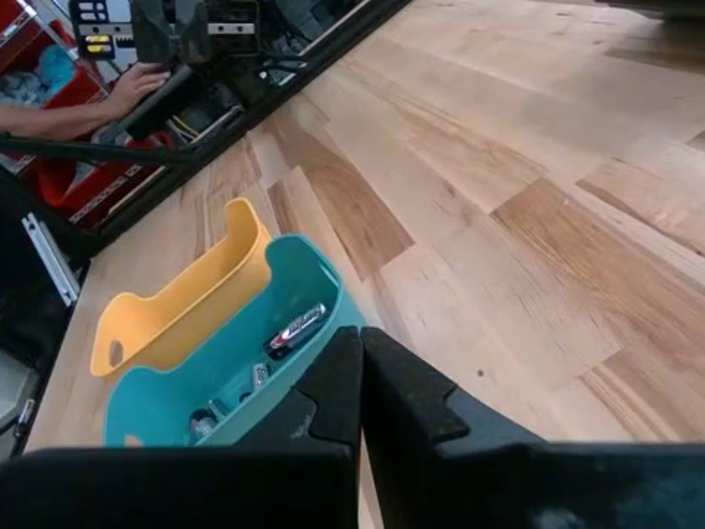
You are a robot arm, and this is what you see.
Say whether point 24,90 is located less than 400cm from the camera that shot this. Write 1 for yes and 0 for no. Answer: 1
